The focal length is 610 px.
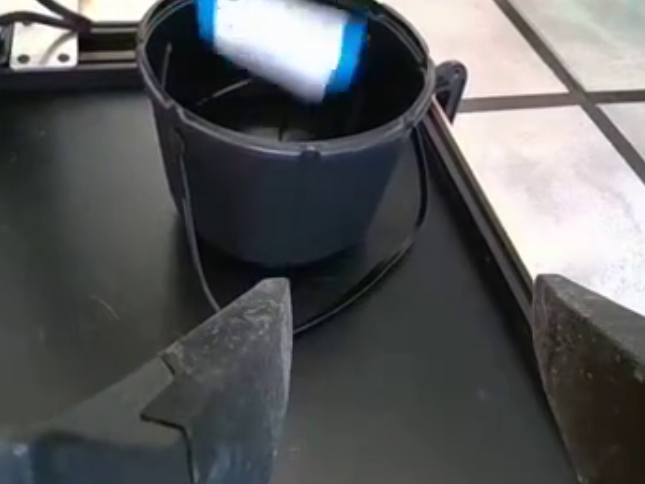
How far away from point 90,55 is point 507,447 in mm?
446

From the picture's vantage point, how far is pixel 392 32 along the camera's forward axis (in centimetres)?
39.6

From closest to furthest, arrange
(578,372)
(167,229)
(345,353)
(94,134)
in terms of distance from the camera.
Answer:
1. (578,372)
2. (345,353)
3. (167,229)
4. (94,134)

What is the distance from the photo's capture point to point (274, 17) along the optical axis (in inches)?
14.48

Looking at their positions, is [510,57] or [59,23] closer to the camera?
[59,23]

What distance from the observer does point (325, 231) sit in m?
0.375

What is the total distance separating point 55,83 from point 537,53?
2.123m

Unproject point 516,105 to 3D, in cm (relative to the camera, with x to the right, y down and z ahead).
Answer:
(66.2, -46.3, 201.5)

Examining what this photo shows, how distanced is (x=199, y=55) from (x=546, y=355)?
37.2cm

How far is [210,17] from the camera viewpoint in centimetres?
37.3

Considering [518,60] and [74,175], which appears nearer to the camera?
[74,175]

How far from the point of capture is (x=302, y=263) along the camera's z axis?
403mm

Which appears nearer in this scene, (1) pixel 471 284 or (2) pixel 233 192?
(2) pixel 233 192

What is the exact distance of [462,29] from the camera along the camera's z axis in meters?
2.298

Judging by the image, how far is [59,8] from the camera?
1.723ft

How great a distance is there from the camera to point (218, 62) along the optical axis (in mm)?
432

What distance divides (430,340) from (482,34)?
2150mm

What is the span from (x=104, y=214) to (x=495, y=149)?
1.593 m

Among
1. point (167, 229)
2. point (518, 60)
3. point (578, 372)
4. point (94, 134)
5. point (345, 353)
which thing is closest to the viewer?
point (578, 372)

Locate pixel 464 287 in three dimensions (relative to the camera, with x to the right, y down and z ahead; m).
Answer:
(0.101, 0.032, 0.430)

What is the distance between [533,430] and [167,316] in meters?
0.235

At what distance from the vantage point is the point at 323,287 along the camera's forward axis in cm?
41.4

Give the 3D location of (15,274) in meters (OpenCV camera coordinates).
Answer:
(-0.193, 0.020, 0.392)
